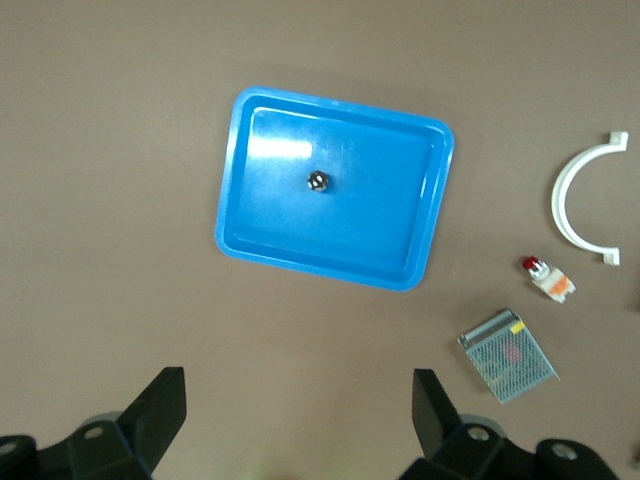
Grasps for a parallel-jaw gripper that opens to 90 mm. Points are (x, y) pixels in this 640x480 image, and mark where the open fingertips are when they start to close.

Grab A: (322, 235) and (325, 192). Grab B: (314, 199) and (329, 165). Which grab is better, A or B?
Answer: B

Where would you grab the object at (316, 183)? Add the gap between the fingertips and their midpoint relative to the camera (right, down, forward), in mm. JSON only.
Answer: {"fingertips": [[318, 165], [319, 196]], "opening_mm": 47, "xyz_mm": [-7, -98, 603]}

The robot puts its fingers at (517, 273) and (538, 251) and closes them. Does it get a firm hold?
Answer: Yes

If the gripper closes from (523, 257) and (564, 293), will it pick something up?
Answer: Yes

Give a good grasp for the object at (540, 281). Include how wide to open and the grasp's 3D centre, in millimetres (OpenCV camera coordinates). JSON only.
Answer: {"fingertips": [[530, 289], [556, 262]], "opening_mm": 58, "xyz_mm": [351, 51, 613]}

